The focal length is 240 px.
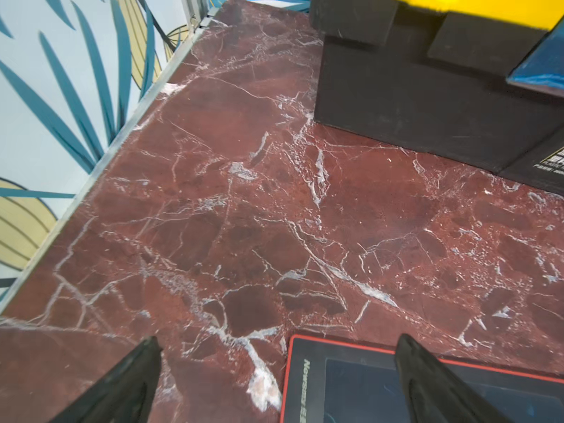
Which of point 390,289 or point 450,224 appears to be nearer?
point 390,289

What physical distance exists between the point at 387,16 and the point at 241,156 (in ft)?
0.541

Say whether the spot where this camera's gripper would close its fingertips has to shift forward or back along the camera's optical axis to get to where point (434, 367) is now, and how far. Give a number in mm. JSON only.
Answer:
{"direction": "back", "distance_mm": 20}

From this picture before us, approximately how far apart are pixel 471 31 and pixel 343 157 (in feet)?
0.433

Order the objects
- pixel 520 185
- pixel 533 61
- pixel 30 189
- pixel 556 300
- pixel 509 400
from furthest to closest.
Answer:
pixel 520 185 > pixel 30 189 > pixel 556 300 > pixel 509 400 > pixel 533 61

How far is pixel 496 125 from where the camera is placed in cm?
20.5

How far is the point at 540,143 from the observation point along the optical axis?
8.09 inches

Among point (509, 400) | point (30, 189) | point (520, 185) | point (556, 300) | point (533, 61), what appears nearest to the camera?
point (533, 61)

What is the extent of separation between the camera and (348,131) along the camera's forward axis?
0.271 meters

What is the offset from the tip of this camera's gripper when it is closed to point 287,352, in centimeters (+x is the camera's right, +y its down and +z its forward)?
(0.6, 5.2, 8.8)

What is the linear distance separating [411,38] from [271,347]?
0.236 metres

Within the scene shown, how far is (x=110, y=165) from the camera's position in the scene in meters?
0.250

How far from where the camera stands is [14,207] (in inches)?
8.72

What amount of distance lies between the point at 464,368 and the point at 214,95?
13.88 inches

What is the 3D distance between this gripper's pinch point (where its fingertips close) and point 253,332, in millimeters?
104

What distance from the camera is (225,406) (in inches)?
6.68

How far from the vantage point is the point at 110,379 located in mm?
70

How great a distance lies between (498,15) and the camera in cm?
14.0

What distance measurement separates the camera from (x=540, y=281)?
0.213 metres

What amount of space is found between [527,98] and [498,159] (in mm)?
69

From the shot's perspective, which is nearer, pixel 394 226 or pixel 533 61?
pixel 533 61

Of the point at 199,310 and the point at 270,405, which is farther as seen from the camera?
the point at 199,310

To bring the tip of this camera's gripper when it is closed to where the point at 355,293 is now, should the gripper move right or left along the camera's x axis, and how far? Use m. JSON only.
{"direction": "right", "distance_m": 0.065}

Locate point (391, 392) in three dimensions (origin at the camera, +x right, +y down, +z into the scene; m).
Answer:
(0.080, 0.123, 0.174)

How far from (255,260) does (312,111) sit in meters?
0.181

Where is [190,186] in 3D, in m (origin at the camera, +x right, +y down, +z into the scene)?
(-0.094, -0.024, 0.242)

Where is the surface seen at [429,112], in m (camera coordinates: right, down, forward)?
(0.132, -0.083, 0.215)
